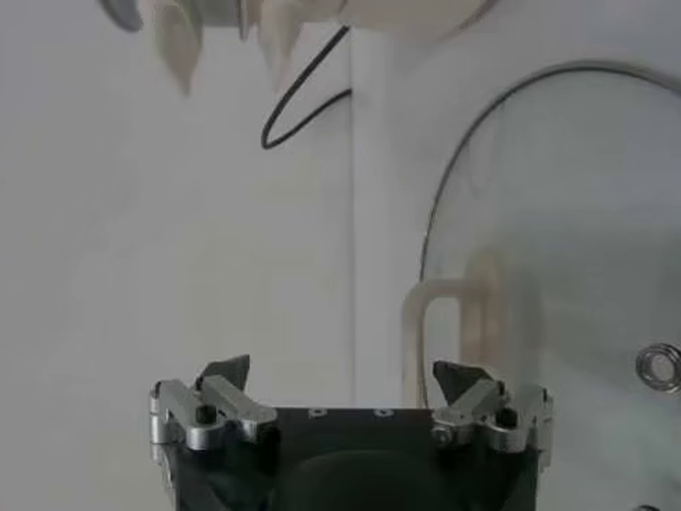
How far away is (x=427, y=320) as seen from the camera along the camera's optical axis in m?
0.355

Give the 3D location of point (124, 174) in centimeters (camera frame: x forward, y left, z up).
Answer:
(54.3, 26.5, 9.9)

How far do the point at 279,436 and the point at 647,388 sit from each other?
13.7cm

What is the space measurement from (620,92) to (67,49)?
582 mm

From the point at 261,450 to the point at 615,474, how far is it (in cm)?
14.6

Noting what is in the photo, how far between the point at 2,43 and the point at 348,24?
48.4 cm

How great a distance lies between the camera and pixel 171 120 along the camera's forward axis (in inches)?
21.66

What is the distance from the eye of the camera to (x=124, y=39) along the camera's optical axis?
0.534 m

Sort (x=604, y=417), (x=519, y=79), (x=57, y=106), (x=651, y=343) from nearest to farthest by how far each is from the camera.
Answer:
1. (x=651, y=343)
2. (x=604, y=417)
3. (x=519, y=79)
4. (x=57, y=106)

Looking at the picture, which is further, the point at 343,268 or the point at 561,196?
the point at 343,268

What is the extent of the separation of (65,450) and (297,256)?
14.85 inches

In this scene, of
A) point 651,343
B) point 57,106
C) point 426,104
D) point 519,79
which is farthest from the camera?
point 57,106

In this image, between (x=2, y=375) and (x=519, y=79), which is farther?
(x=2, y=375)

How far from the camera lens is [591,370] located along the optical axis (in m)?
0.200

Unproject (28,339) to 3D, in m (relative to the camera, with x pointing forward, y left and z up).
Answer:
(0.532, 0.380, -0.102)

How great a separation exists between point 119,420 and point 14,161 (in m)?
0.338

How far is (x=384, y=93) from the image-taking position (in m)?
0.461

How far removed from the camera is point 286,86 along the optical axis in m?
0.576

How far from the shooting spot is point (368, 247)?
53.2 cm

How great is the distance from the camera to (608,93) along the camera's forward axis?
0.188 metres

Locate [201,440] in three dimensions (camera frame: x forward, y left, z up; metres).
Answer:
(0.141, 0.044, -0.058)

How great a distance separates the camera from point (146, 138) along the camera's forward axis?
54.6 cm

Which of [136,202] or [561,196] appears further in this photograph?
[136,202]
